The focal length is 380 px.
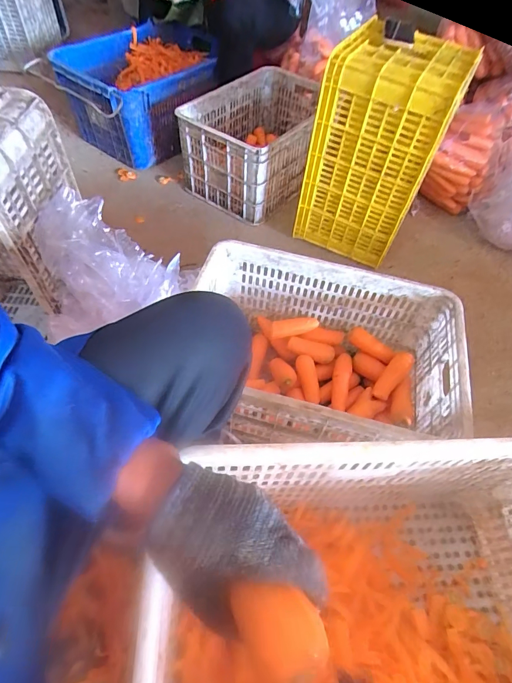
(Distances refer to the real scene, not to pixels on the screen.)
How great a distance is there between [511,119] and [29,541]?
178.0 centimetres

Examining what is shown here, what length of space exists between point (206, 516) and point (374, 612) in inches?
20.67

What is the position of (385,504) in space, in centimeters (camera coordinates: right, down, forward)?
(26.3, 32.9, 77.1)

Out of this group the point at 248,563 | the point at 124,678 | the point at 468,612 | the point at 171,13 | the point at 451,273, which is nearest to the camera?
the point at 248,563

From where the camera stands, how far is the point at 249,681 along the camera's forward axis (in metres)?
0.525

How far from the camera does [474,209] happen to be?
1365mm

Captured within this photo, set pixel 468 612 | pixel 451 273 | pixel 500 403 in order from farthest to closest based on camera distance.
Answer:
pixel 451 273 > pixel 500 403 > pixel 468 612

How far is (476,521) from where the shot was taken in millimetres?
756

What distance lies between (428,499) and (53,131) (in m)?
1.057

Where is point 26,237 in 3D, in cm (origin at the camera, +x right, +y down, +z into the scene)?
(-42.4, -19.2, 70.1)

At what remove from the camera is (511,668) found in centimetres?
63.5

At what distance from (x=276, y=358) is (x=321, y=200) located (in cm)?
50.5

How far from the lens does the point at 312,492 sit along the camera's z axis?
67.2 centimetres

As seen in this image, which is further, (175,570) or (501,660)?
(501,660)

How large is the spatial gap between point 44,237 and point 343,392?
713 millimetres

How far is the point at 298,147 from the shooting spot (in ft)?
4.062

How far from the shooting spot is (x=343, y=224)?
1.122 m

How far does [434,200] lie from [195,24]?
1.147 meters

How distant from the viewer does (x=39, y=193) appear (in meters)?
0.720

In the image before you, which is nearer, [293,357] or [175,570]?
[175,570]

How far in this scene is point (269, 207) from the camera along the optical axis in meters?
1.334

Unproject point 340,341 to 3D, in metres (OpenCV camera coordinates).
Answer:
(0.209, 0.001, 0.937)
